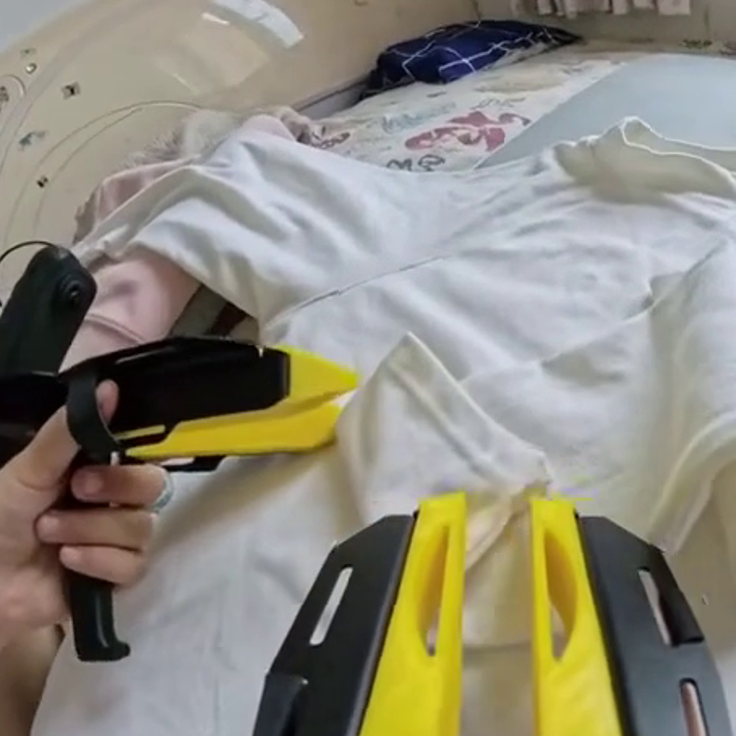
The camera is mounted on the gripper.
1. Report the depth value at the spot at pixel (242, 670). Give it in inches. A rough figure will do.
11 in
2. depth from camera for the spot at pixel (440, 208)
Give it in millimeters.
674 mm
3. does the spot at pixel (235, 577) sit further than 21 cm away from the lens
Yes
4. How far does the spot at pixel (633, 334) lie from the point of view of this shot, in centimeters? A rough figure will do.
35 cm
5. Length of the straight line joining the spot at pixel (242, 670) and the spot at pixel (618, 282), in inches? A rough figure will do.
19 in
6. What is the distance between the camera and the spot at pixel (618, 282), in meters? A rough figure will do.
0.41 m
